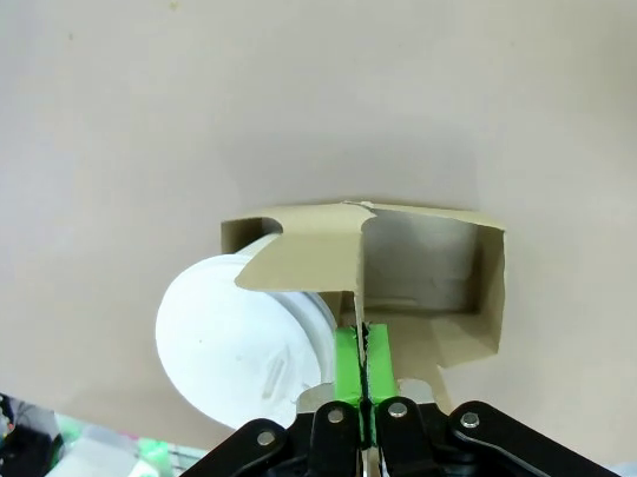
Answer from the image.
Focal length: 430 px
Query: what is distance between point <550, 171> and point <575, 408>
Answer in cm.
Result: 22.3 cm.
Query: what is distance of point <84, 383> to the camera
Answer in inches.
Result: 16.6 in.
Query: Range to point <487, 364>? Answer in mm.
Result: 339 mm.
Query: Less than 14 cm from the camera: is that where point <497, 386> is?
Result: No.
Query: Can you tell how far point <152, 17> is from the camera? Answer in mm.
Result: 347 mm.
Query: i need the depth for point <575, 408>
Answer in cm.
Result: 32.9 cm.
